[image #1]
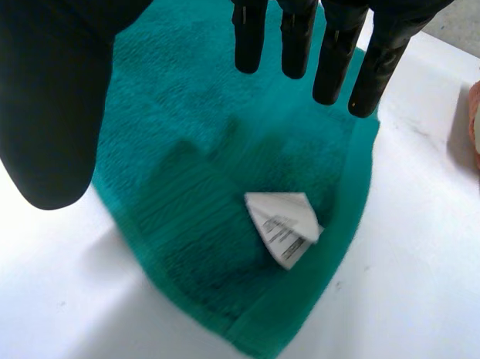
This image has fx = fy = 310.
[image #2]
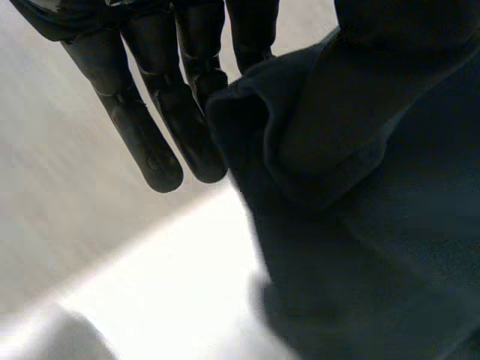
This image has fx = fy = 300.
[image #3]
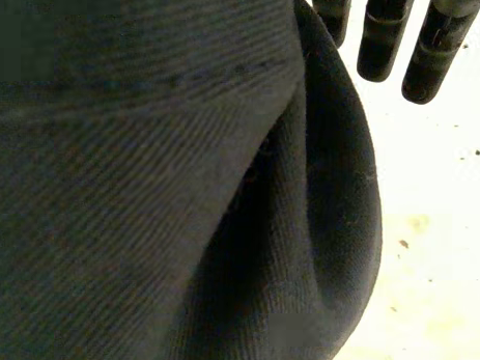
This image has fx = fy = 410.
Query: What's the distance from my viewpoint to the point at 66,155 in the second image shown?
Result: About 0.534m.
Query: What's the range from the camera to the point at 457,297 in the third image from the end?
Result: About 0.183m.
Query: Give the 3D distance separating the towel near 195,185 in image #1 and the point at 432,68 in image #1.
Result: About 0.426m.
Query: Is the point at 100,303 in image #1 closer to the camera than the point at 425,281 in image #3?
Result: Yes.
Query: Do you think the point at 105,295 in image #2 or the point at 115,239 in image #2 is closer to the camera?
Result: The point at 105,295 in image #2.
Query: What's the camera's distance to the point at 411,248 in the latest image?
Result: About 0.493m.
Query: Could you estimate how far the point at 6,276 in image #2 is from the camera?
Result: About 0.512m.
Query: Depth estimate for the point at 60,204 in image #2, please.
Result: About 0.538m.
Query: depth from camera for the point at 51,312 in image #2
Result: About 0.495m.
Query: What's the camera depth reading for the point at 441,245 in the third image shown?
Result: About 0.489m.
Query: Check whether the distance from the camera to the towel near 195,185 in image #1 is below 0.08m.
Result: No.
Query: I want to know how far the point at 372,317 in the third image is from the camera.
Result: About 0.493m.
